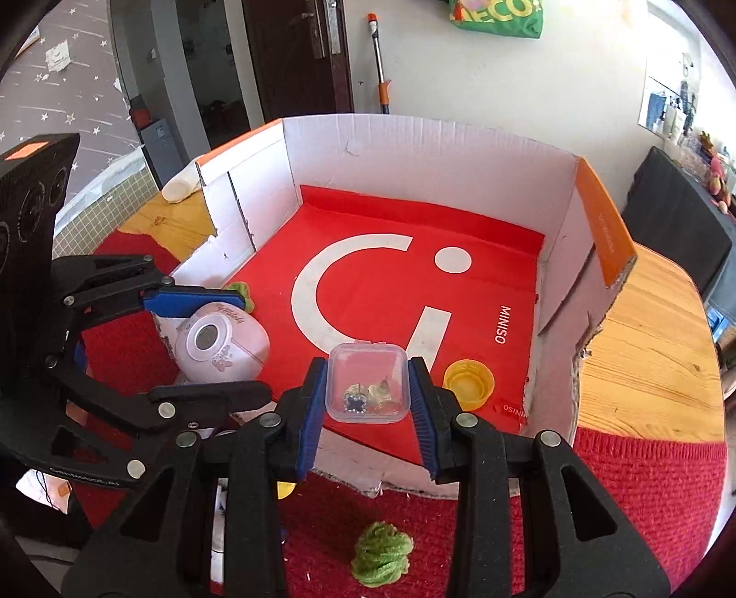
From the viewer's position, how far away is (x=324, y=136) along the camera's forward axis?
246 mm

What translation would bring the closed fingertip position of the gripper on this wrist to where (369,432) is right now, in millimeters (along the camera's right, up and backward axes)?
(1, -43, -19)

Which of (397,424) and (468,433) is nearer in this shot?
(468,433)

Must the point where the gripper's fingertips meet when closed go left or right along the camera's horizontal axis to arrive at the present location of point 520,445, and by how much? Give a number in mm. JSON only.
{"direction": "right", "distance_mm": 45}

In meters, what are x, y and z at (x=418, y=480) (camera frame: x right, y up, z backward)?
(0.022, -0.080, -0.100)

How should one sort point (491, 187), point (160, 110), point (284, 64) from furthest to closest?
point (160, 110) > point (284, 64) > point (491, 187)

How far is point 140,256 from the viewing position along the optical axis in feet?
0.443

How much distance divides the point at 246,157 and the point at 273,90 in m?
1.252

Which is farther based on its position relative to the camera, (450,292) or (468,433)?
(450,292)

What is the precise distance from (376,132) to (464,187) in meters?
0.093

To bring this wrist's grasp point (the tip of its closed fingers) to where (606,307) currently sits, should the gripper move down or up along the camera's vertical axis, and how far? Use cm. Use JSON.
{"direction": "up", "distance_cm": 3.0}

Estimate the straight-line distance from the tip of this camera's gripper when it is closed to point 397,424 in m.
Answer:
0.047

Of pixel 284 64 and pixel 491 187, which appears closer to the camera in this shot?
pixel 491 187

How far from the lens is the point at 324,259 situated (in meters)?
0.254

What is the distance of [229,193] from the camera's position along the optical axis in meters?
0.222

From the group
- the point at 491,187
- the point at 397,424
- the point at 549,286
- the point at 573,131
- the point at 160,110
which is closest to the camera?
the point at 397,424

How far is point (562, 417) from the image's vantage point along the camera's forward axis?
103 mm

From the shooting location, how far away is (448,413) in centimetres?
8.2

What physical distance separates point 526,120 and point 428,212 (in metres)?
1.045

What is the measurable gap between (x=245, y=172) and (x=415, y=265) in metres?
0.176

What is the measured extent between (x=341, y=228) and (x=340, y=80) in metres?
0.776

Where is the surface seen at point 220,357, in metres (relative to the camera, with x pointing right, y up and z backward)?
(-0.066, -0.029, -0.114)

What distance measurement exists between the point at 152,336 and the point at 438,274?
0.272 m

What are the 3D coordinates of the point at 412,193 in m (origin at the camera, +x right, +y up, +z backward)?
(0.043, 0.093, -0.252)

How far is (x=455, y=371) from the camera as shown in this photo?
0.524ft

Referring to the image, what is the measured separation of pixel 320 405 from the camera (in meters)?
0.096

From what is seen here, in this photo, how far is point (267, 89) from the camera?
3.618 ft
